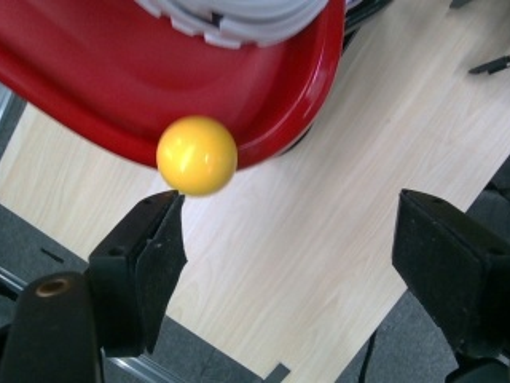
what is distance of the yellow ball located at x=196, y=155 to the camera -> approx. 12.5cm
From this photo, how wide is the yellow ball located at x=196, y=155? -> approx. 3.0cm
